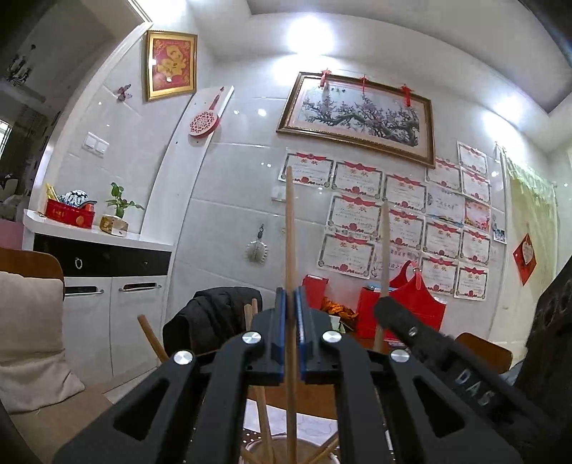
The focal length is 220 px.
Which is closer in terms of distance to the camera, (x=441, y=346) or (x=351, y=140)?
(x=441, y=346)

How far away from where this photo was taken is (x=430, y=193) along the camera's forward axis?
1.059m

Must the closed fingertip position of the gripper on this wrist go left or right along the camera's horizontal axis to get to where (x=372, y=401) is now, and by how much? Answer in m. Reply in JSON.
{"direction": "right", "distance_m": 0.025}

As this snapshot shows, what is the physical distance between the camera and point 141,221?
1.261m

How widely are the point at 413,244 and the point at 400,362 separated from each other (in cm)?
116.5

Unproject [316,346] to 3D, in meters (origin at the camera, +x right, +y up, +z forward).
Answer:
(0.011, -0.042, 0.078)

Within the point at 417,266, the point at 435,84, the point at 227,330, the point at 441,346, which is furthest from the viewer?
the point at 435,84

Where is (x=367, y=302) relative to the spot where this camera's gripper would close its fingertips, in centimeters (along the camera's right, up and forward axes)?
(34.6, -24.0, 75.9)

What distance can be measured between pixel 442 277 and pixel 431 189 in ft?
1.664

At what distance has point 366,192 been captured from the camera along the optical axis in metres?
1.116

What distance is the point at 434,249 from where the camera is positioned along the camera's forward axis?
1023 millimetres

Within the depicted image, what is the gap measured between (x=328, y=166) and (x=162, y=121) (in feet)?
3.816

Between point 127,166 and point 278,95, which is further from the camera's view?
point 278,95

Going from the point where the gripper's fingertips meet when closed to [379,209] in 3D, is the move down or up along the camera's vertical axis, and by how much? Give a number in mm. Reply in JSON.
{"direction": "up", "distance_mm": 194}

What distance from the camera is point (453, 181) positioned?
1.042 m

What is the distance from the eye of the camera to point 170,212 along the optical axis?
4.139 feet

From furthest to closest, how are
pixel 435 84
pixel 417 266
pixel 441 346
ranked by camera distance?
pixel 435 84
pixel 417 266
pixel 441 346

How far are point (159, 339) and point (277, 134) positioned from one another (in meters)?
1.487

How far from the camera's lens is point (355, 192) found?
1.124 meters

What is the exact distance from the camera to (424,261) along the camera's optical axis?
102.4 centimetres

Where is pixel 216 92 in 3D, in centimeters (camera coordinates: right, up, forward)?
(-52.9, 108.6, 131.2)

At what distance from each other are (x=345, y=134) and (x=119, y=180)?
137.3 cm

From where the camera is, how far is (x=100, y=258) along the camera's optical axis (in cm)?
69.4

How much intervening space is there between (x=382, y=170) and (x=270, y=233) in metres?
0.719

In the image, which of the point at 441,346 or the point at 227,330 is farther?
the point at 227,330

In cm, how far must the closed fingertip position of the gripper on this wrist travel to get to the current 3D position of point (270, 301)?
102.9

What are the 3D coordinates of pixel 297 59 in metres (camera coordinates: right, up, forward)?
(0.078, 1.432, 1.316)
